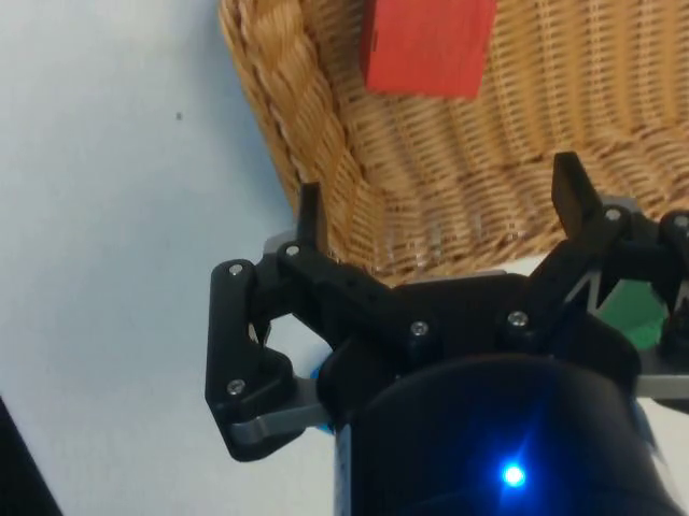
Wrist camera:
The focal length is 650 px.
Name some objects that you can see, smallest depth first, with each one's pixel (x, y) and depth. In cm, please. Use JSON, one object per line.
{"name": "red block", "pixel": [427, 47], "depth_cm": 27.4}
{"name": "wicker basket", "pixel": [413, 187], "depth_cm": 37.3}
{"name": "green object", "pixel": [633, 309], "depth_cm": 41.5}

